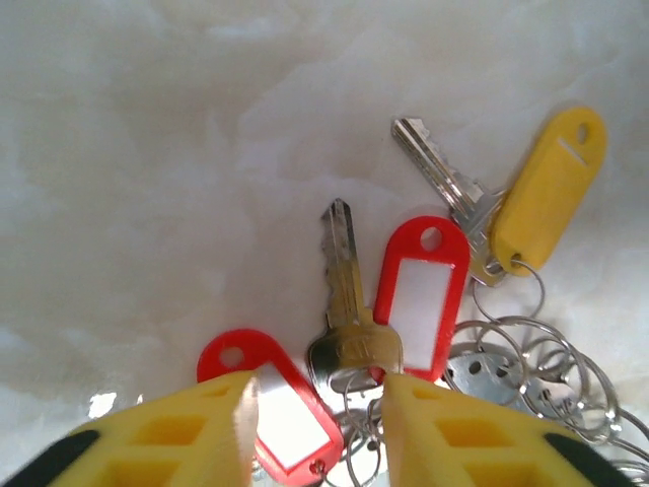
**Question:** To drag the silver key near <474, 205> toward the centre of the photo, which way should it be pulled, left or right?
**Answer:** Left

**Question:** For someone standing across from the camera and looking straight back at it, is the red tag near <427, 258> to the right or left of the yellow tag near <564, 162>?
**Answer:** Right

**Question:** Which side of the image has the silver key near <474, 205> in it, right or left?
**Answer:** Right

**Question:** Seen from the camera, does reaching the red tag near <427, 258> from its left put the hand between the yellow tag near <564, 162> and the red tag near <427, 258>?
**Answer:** No

